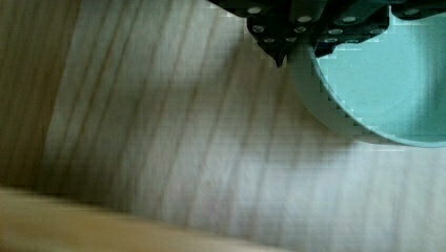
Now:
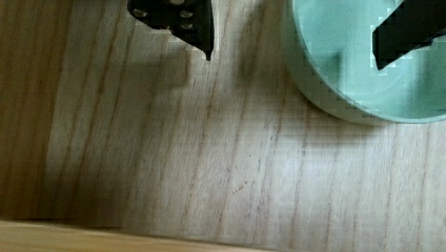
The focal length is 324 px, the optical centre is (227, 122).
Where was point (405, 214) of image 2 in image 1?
[350, 222]
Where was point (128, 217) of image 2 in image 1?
[110, 199]
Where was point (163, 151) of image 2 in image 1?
[145, 145]
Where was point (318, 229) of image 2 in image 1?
[271, 226]
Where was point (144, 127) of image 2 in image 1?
[131, 123]
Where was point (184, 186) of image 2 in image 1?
[160, 177]
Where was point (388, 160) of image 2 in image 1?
[341, 173]
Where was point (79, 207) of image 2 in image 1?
[69, 185]
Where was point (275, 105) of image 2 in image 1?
[247, 115]
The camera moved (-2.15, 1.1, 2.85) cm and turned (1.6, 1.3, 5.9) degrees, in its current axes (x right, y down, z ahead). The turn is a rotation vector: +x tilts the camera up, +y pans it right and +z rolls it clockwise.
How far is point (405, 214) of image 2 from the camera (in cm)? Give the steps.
Same point in image 1: (350, 222)
Lens distortion: small
Without the rotation = (350, 222) rotated by (-1.6, -1.3, -5.9) degrees = (353, 218)
Parallax in x = 353 - 405 = -52 px
Pixels from centre = 353 - 227 = 126 px
Depth = (focal length * move right - pixels from centre * move ahead) / parallax = (324 * (-2.15) - 126 * 2.85) / (-52) = (-696.6 - 359.1) / (-52) = -1055.7 / (-52) = 20.3 cm
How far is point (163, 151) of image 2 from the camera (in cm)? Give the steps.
Same point in image 1: (145, 145)
Lens distortion: small
Without the rotation = (145, 145) rotated by (-1.6, -1.3, -5.9) degrees = (140, 163)
Parallax in x = 140 - 163 = -23 px
Pixels from centre = 140 - 227 = -87 px
Depth = (focal length * move right - pixels from centre * move ahead) / parallax = (324 * (-2.15) - (-87) * 2.85) / (-23) = (-696.6 - (-247.95)) / (-23) = -448.65 / (-23) = 19.5 cm
